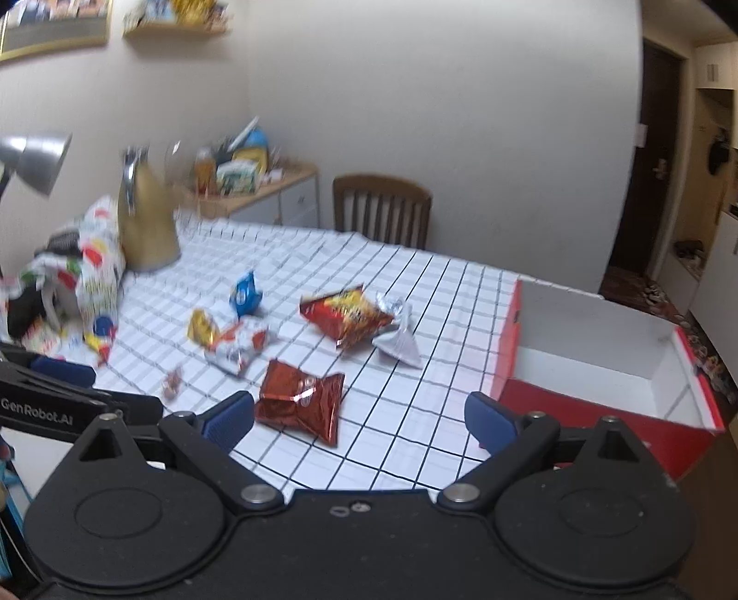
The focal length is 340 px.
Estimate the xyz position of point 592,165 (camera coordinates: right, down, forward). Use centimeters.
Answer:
(87.7, -57.0, 100.7)

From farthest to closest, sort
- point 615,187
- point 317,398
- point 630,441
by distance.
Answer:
point 615,187 > point 317,398 > point 630,441

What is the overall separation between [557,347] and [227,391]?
1.559 feet

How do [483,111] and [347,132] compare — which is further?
[347,132]

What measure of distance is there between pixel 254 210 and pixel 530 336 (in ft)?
3.080

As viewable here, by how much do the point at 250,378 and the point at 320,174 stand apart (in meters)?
1.220

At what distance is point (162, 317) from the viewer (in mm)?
543

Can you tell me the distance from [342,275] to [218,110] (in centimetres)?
108.2

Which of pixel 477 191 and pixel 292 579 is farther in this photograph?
pixel 477 191

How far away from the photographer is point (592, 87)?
0.841 m

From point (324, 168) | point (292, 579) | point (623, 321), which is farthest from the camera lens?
point (324, 168)

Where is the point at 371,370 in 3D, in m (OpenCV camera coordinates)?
(0.011, 0.074, 0.452)

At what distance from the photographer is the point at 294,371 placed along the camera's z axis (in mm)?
393

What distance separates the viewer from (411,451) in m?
0.346

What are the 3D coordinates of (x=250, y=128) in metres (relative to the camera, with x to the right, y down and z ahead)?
(-0.481, -0.801, 1.270)

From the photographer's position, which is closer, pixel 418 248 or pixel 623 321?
pixel 623 321

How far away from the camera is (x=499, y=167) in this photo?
1.162 meters

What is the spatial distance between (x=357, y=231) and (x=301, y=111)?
60.4cm

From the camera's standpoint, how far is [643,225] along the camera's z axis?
2.193 meters

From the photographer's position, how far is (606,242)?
1.132m

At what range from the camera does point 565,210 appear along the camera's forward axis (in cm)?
114.5

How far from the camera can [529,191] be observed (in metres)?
1.167

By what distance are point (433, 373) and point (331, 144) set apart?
3.993 feet
